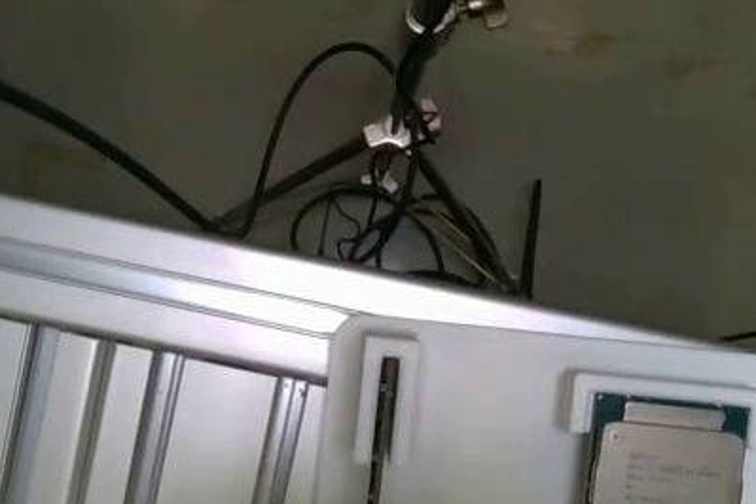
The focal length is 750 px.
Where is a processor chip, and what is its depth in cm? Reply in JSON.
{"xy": [667, 463], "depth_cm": 21.2}
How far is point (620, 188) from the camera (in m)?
1.072
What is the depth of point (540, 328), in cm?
23.1
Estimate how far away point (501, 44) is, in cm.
108.0
